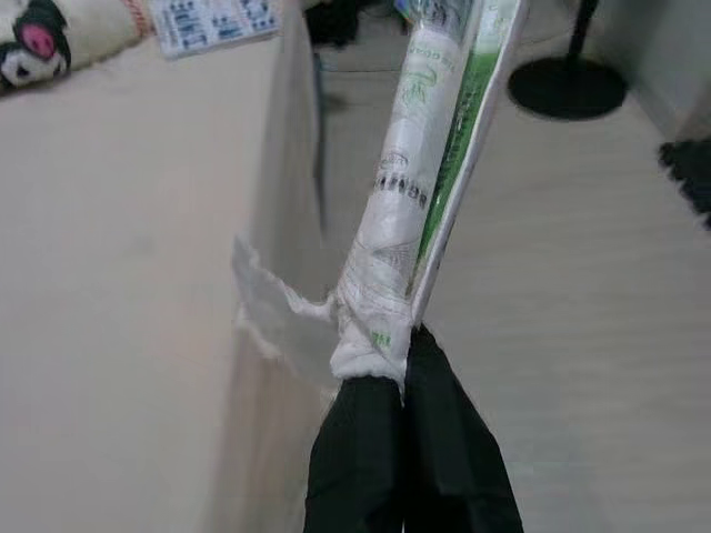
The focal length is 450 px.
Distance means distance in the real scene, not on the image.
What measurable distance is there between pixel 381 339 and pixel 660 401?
94.8 centimetres

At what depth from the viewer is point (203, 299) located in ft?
1.406

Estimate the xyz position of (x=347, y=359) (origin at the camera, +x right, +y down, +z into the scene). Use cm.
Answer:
(-0.2, 1.7, 8.3)

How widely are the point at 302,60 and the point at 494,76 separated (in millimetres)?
848

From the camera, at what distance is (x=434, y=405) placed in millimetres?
72

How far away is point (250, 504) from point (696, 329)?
892 millimetres

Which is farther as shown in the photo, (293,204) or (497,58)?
(293,204)

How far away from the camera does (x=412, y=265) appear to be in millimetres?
97

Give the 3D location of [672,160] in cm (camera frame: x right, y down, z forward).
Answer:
(76.1, -26.0, 108.4)

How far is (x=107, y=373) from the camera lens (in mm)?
387

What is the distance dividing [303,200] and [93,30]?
452 mm

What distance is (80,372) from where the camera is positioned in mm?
390

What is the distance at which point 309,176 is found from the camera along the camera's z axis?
2.438 feet

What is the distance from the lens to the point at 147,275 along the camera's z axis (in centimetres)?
45.2

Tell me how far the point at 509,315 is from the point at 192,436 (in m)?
0.697

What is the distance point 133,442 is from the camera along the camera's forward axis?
348mm

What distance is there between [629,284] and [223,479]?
2.883 ft

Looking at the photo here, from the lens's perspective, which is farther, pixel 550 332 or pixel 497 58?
pixel 550 332

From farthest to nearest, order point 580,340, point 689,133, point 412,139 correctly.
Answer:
point 689,133
point 580,340
point 412,139

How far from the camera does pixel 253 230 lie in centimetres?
48.0

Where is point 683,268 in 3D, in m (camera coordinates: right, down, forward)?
(0.668, 0.001, 0.920)

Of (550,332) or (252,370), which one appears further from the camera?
(550,332)

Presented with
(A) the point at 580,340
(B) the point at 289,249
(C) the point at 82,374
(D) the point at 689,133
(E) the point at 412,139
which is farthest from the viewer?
(D) the point at 689,133
